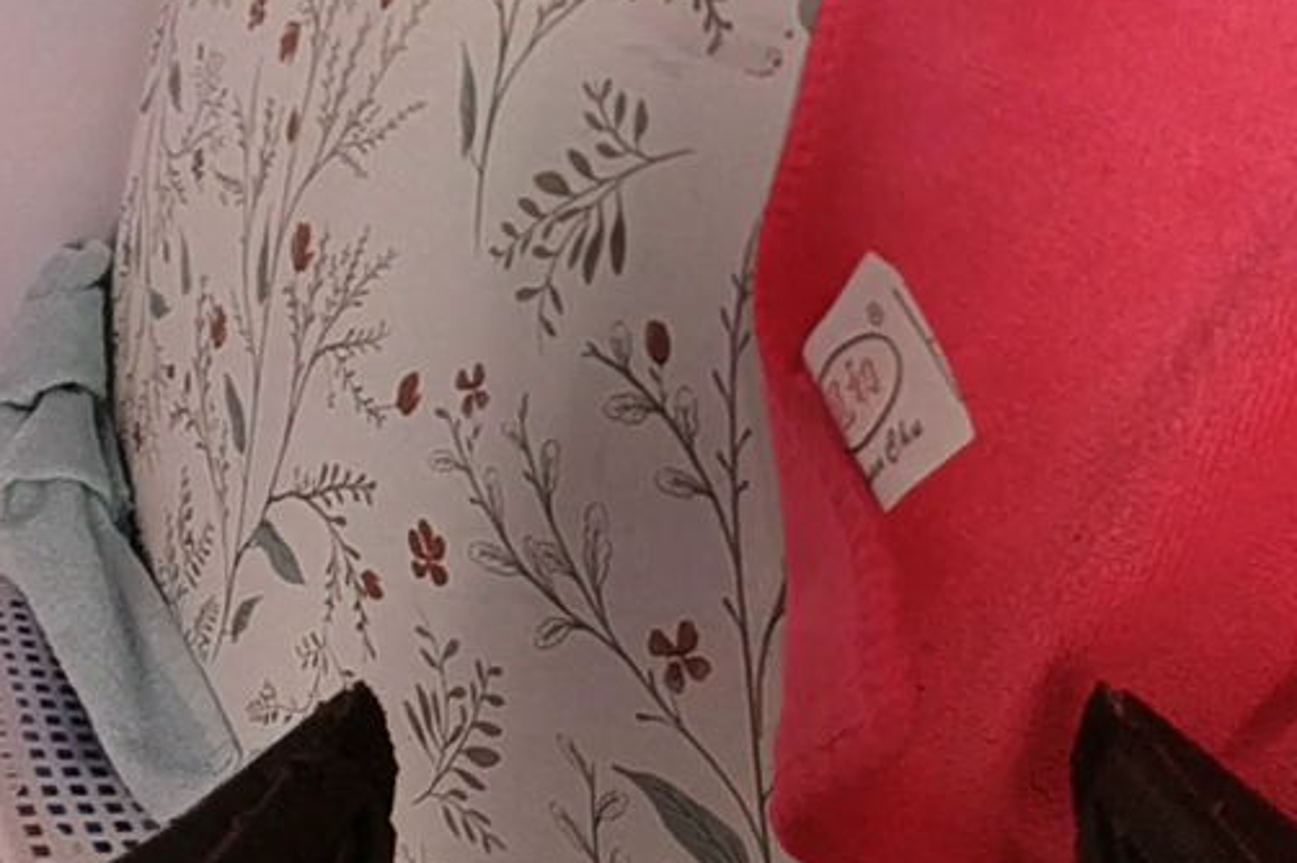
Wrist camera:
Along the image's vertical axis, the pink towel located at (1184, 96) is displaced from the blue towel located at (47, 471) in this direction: up.
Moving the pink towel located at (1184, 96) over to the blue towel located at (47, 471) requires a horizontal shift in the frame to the left.
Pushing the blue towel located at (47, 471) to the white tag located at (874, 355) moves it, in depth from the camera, closer
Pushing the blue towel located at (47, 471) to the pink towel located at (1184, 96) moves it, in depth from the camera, closer
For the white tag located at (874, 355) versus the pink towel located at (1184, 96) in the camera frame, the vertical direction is down.
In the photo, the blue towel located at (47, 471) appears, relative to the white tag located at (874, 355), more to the left.
